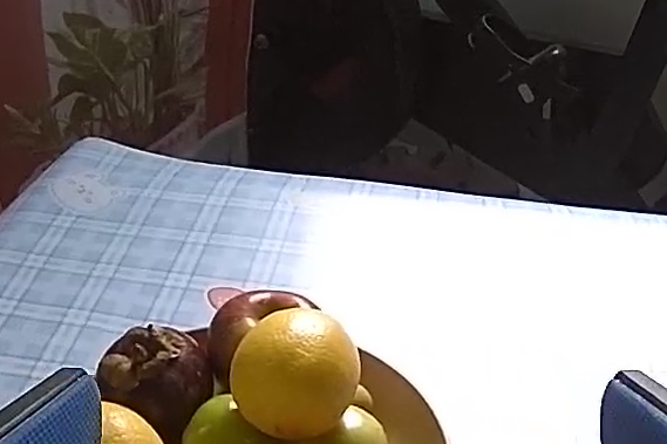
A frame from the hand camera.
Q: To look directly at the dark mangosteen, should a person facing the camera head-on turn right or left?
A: right
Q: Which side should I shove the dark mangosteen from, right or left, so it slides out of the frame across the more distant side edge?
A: left
